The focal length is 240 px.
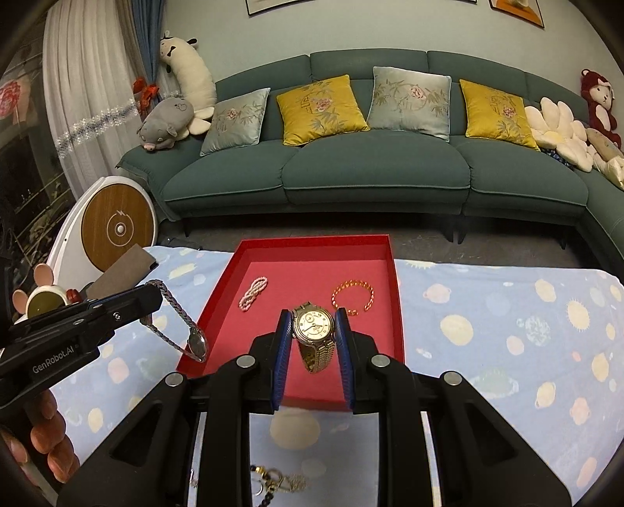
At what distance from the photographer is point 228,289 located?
342mm

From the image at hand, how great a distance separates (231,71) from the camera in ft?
4.273

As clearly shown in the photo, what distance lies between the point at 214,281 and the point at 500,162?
1.008 metres

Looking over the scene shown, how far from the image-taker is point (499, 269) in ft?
0.995

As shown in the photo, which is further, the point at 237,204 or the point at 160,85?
the point at 160,85

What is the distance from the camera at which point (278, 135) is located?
47.48 inches

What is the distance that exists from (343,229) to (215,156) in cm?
76.7

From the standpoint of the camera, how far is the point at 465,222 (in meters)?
0.872

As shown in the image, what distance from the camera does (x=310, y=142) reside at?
3.454 ft

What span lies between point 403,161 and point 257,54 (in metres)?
1.331

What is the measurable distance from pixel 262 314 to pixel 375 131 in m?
1.018

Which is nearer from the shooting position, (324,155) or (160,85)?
(324,155)

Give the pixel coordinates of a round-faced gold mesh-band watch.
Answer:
(314, 325)

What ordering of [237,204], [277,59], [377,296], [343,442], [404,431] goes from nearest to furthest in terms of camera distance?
[404,431] < [343,442] < [377,296] < [237,204] < [277,59]

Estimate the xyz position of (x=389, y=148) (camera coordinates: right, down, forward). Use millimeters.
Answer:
(298, -406, 832)

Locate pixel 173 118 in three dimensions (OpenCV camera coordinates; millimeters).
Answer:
(-772, -751, 1020)

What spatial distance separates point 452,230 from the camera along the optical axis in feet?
3.023

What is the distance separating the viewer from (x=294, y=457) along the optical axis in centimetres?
17.4
